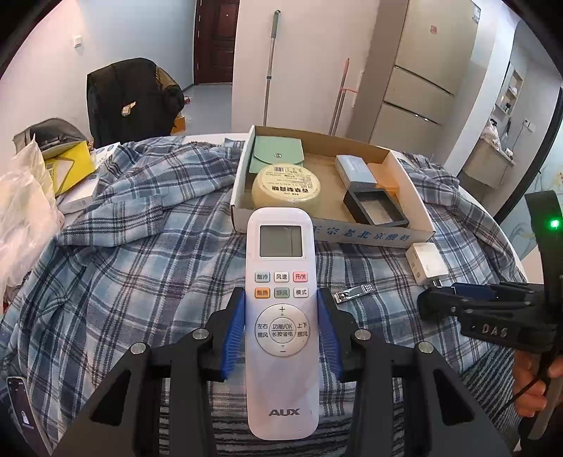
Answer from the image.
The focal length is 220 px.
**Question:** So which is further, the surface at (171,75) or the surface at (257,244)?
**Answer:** surface at (171,75)

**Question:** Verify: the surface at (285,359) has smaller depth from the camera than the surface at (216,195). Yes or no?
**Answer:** yes

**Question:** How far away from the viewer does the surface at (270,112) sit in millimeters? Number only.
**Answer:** 1457

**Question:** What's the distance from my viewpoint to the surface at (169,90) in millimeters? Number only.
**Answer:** 944

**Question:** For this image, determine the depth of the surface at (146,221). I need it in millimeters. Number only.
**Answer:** 202

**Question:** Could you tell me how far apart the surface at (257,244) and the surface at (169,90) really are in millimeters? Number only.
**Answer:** 1368

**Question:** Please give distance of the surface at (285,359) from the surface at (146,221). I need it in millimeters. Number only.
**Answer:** 197

